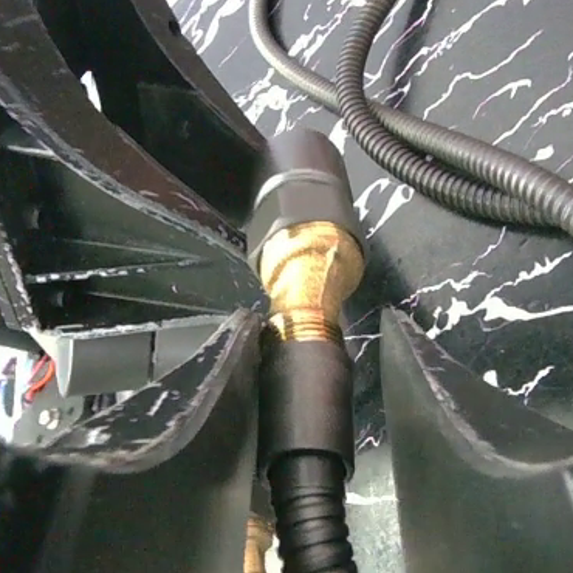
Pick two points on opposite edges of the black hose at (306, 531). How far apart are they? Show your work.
Real span ~ 1.3 cm
Edges: (278, 536), (345, 525)
Span in the image = sqrt((345 - 278)**2 + (536 - 525)**2) = 68 px
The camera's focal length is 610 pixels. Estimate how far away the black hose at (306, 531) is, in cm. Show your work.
Distance = focal length * real span / span in the image = 610 * 1.3 / 68 = 11.7 cm
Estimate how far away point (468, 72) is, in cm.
28.1
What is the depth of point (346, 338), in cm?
27.3
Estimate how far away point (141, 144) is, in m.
0.196
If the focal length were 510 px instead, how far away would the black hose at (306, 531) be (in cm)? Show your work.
Distance = focal length * real span / span in the image = 510 * 1.3 / 68 = 9.8 cm
